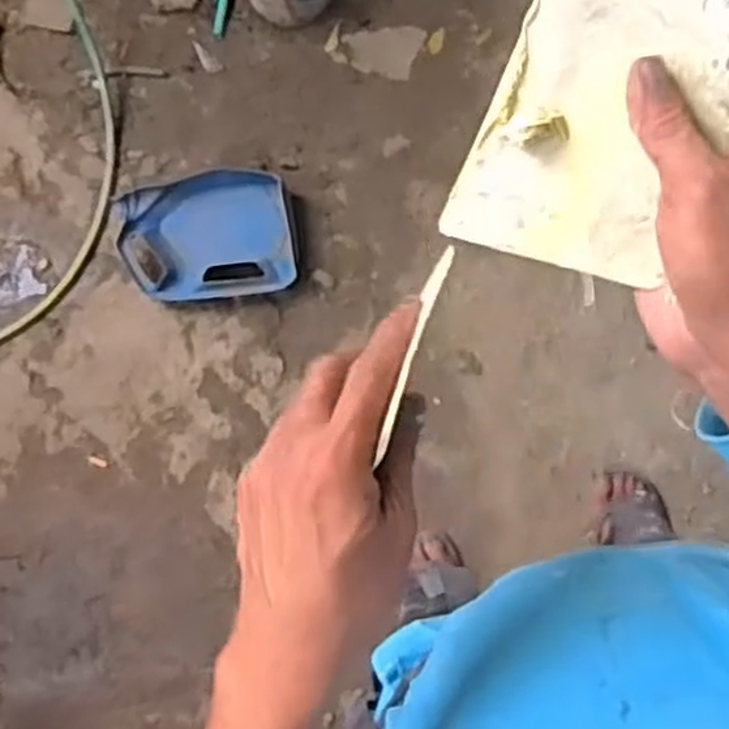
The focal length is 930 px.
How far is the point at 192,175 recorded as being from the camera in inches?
64.82

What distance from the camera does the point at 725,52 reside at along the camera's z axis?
33.4 cm

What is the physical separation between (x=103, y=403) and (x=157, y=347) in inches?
5.30

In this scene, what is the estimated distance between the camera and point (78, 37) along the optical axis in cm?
169.7

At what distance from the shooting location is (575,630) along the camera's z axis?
1.426ft

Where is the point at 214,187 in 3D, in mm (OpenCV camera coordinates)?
(-259, -309, 1639)

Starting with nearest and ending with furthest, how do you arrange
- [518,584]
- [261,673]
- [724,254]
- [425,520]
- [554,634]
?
[724,254] → [261,673] → [554,634] → [518,584] → [425,520]

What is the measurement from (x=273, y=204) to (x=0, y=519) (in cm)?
72.2

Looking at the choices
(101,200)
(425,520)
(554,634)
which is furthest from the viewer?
(101,200)

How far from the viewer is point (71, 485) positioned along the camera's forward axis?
165.3cm

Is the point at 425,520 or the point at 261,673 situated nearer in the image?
the point at 261,673

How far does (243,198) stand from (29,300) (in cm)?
42.9

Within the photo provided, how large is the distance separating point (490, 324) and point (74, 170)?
0.806m

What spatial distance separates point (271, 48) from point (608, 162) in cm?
142.0

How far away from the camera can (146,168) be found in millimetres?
1709

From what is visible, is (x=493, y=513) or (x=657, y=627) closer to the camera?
(x=657, y=627)

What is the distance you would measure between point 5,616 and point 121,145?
85.4cm

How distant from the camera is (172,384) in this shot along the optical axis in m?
1.624

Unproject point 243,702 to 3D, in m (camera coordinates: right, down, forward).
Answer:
(-0.049, 0.138, 0.384)

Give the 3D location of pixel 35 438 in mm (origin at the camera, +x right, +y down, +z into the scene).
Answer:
(-567, 129, 1663)

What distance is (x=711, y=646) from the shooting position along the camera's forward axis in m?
0.389

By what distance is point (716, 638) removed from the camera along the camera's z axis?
1.293 feet

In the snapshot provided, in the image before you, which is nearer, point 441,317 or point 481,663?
point 481,663
